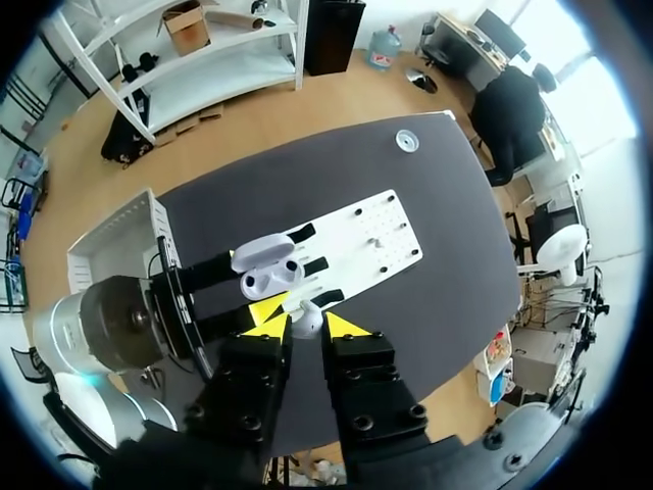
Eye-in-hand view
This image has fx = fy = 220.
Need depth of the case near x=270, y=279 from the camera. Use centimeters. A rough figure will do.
Approx. 15 cm.
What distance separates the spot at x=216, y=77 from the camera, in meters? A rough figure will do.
Approx. 1.11 m.
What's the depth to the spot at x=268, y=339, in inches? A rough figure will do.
Approx. 3 in.
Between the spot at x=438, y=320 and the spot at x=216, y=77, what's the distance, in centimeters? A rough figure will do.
Approx. 181 cm.
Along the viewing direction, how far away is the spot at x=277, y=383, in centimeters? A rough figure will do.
Approx. 7 cm.
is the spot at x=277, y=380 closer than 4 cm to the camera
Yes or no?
No.
